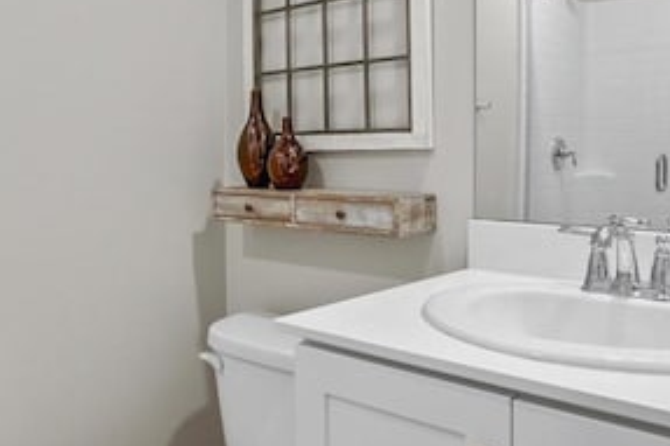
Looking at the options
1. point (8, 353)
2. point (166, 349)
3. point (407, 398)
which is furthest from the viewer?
point (166, 349)

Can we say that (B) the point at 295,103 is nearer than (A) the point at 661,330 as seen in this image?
No

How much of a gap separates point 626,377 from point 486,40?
0.80 m

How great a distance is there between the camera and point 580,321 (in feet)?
3.83

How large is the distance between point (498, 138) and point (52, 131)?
97cm

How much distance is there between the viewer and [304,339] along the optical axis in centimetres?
108

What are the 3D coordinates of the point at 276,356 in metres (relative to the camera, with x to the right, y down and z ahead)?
(-0.12, 0.27, 1.50)

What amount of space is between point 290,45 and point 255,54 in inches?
4.7

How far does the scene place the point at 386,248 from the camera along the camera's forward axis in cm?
161

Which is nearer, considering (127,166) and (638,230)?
(638,230)

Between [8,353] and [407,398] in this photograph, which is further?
[8,353]

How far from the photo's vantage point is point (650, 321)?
3.62 ft

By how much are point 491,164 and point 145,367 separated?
98 centimetres

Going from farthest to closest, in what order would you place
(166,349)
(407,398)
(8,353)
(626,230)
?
1. (166,349)
2. (8,353)
3. (626,230)
4. (407,398)

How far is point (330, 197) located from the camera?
5.11ft

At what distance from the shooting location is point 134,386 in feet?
5.76

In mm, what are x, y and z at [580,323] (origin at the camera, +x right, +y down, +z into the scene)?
(407, 160, 1169)

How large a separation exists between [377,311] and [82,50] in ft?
3.09

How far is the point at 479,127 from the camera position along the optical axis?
1436 mm

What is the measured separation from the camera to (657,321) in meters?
1.10

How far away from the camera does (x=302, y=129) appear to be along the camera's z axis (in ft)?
5.73

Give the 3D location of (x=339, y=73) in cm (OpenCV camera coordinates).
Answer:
(1, -37, 166)

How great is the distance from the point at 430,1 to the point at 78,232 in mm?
948
